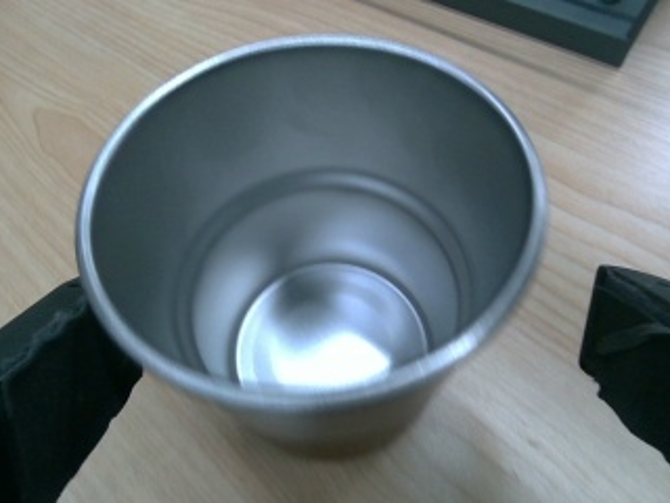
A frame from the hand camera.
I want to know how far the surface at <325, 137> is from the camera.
12.2cm
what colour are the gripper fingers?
The gripper fingers are black.
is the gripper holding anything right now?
No, its fingers are open on either side of a metal cup and nothing is clearly gripped.
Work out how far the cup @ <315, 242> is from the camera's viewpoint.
14.2cm
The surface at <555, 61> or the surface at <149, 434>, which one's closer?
The surface at <149, 434>
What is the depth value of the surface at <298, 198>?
13.3cm
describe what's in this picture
An empty silver metal cup stands on a light wood-grain surface between two dark gripper fingers, with part of a dark flat object at the top right.
